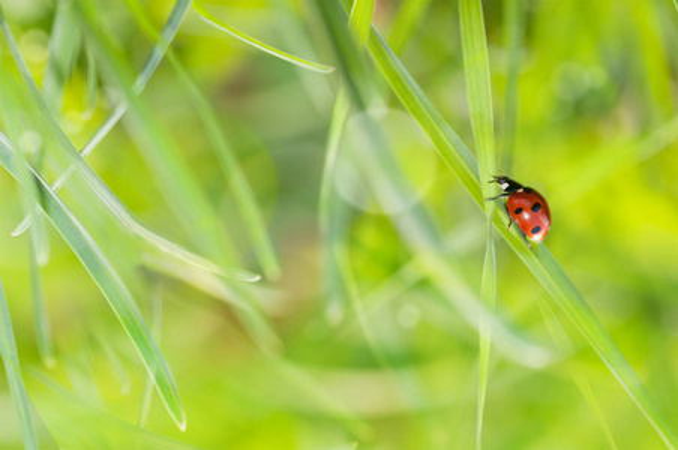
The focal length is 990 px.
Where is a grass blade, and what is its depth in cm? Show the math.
Pixel: (41, 314)
Edge pixels: (30, 245), (48, 366)
Apparent size = sqrt((48 - 30)**2 + (366 - 245)**2) = 122 px
Real size ~ 1.3 cm
Depth = focal length * real size / apparent size = 990 * 1.3 / 122 = 10.5 cm
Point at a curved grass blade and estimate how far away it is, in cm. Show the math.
Pixel: (333, 209)
Edge pixels: (330, 320), (342, 89)
Apparent size = sqrt((342 - 330)**2 + (320 - 89)**2) = 231 px
Real size ~ 2.8 cm
Depth = focal length * real size / apparent size = 990 * 2.8 / 231 = 12.0 cm
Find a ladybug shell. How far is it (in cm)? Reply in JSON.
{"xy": [530, 213], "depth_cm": 11.1}
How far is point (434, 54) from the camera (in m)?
0.155
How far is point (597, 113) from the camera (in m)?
0.152
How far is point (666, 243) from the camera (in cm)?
14.6
